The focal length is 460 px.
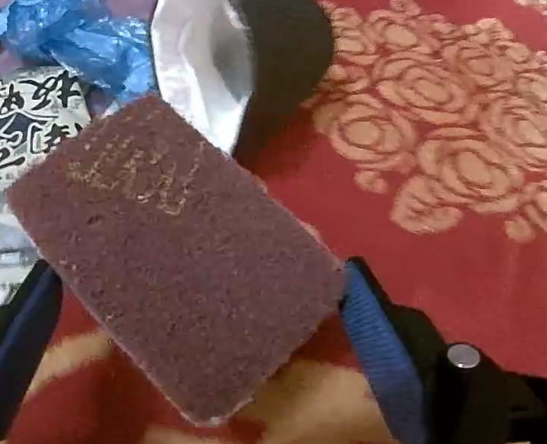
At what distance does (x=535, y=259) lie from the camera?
0.618ft

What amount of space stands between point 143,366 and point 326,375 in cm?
7.3

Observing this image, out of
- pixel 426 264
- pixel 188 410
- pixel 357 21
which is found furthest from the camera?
pixel 357 21

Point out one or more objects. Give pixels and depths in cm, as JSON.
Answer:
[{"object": "crumpled blue plastic bag", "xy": [75, 29], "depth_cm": 17.9}, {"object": "red rose-pattern cloth", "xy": [459, 127], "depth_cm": 23.0}]

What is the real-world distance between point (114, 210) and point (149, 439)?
0.074m

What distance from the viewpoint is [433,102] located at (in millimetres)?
239

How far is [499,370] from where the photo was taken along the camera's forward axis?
0.079 metres

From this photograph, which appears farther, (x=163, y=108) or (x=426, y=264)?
(x=426, y=264)

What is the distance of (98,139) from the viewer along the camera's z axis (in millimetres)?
120

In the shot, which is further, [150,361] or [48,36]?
[48,36]

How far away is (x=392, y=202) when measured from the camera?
7.72 inches

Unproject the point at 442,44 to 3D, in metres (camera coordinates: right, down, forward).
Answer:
(0.115, -0.111, 0.275)

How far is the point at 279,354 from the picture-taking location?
10.6 centimetres

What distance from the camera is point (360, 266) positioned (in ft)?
0.388

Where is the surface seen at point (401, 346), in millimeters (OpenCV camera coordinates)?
(26, 25, 89)

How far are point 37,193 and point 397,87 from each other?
196mm

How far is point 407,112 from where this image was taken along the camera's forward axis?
0.231 metres
